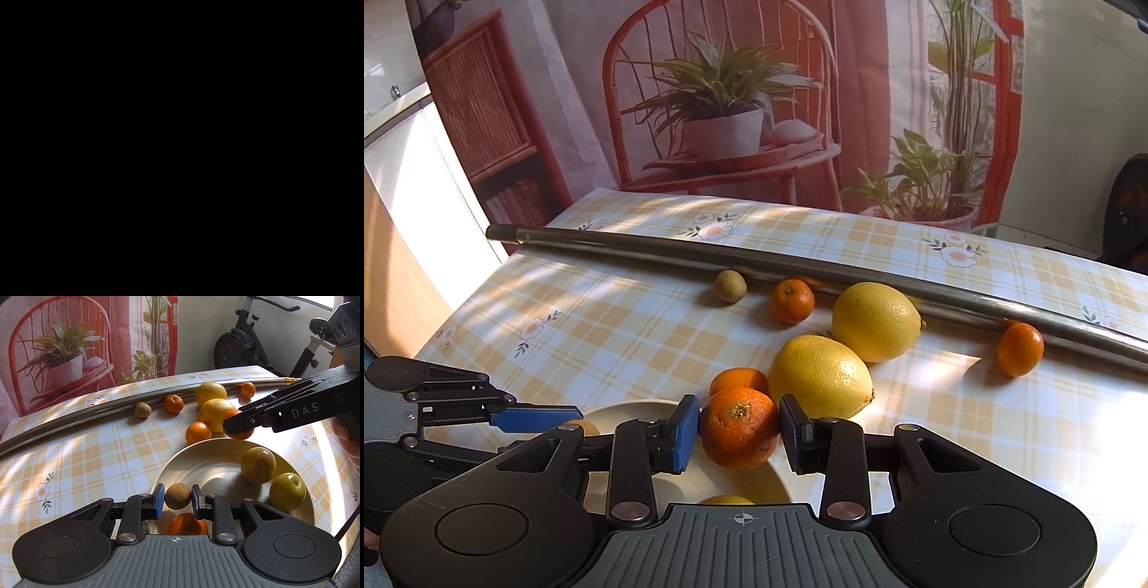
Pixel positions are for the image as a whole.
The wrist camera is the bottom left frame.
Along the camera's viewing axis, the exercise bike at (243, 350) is 0.958 m out.
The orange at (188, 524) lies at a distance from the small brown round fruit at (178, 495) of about 0.027 m.
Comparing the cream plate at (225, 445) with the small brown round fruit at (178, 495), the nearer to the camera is the small brown round fruit.
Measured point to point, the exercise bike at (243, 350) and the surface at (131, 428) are 1.085 m apart.
